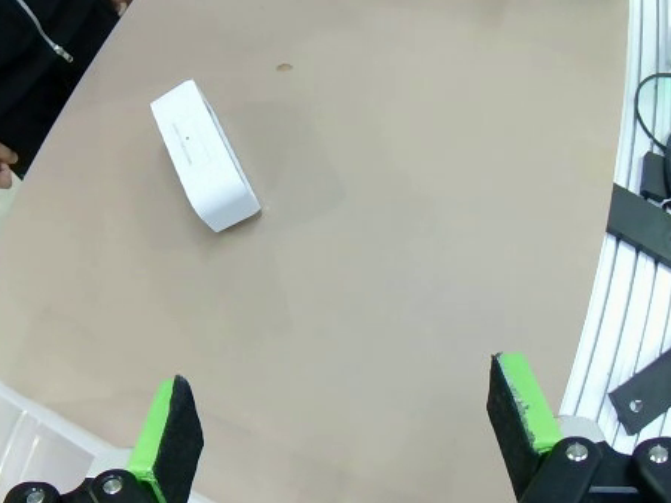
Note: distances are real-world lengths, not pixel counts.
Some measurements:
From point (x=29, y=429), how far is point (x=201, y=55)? 44.0 centimetres
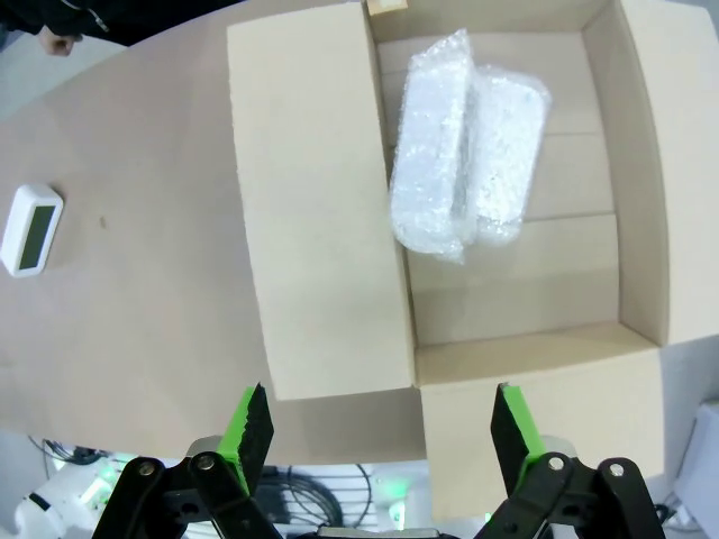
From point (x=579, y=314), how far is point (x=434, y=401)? 20.8 centimetres
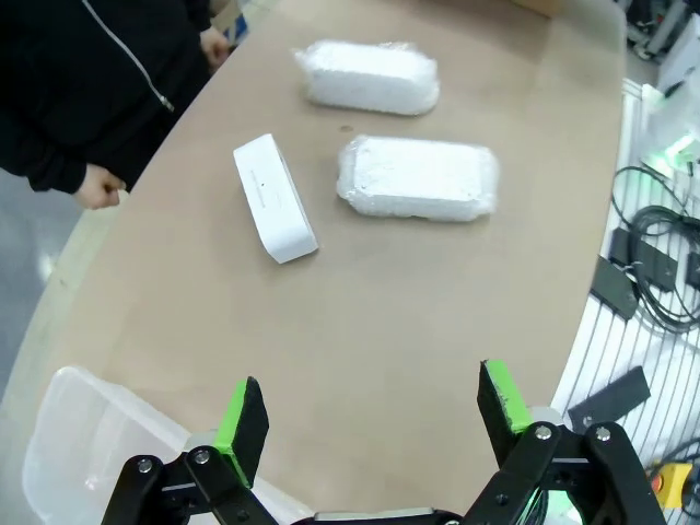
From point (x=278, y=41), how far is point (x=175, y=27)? 18.3 centimetres
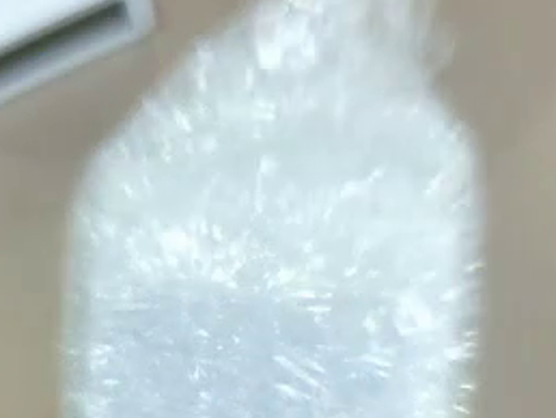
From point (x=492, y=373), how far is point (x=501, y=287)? 4.9 centimetres
